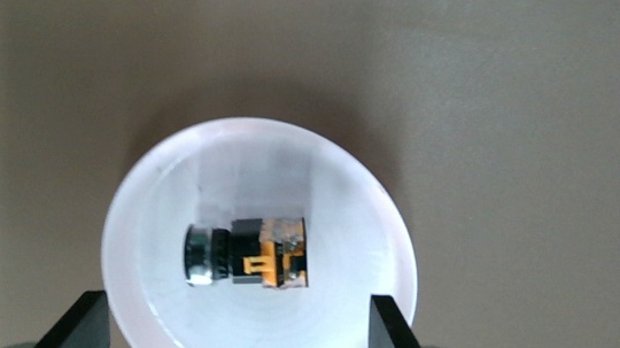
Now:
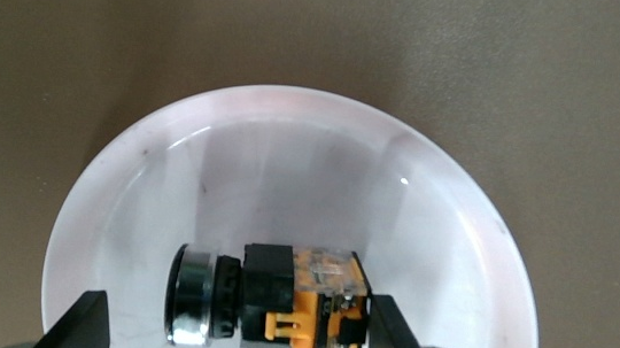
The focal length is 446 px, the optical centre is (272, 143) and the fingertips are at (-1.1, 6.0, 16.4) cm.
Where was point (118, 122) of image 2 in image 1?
[140, 147]
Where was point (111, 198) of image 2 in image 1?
[140, 201]
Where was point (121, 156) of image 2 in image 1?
[142, 173]
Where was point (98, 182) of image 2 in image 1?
[130, 192]
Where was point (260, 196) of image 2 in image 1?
[238, 188]
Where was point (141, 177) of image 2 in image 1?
[158, 185]
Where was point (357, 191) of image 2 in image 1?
[299, 178]
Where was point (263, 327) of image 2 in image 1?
[243, 267]
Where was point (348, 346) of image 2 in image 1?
[298, 273]
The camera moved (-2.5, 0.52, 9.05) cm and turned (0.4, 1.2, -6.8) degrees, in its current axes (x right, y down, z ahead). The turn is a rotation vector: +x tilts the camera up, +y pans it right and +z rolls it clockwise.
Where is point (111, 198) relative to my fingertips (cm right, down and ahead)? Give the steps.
Match in image 1: (140, 201)
Lens distortion: small, but the parallax is too slight for a reliable depth
Estimated depth ≈ 18.2 cm
Right of the camera = (x − centre x) × depth ÷ focal length = (111 − 272) × 18.2 ÷ 446 = -6.6 cm
Down from the camera = (y − centre y) × depth ÷ focal length = (198 − 143) × 18.2 ÷ 446 = 2.2 cm
Offset = (right, down, depth) − fingertips = (-6.6, 2.2, 18.2) − (-1.1, 6.0, 16.4) = (-5.5, -3.8, 1.8) cm
Between the fingers? no
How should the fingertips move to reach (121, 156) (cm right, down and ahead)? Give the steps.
Match in image 1: (142, 173)
Lens distortion: small
With the camera's turn undone = (142, 173) rotated by (-0.4, -1.2, 6.8) degrees = (129, 160)
Parallax in x = 129 − 121 = 8 px, too small to triangulate
Estimated depth ≈ 17.3 cm
Right of the camera = (x − centre x) × depth ÷ focal length = (121 − 272) × 17.3 ÷ 446 = -5.9 cm
Down from the camera = (y − centre y) × depth ÷ focal length = (156 − 143) × 17.3 ÷ 446 = 0.5 cm
Offset = (right, down, depth) − fingertips = (-5.9, 0.5, 17.3) − (-1.1, 6.0, 16.4) = (-4.8, -5.5, 0.9) cm
Between the fingers? no
